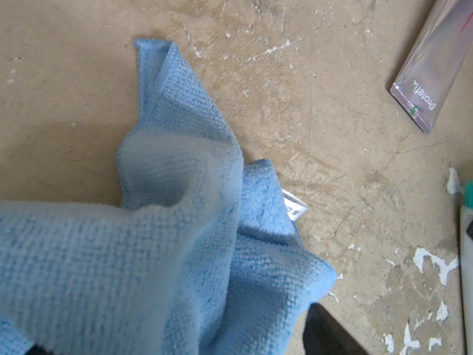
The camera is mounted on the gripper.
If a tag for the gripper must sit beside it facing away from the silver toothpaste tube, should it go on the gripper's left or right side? left
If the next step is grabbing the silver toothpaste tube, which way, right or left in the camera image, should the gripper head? right
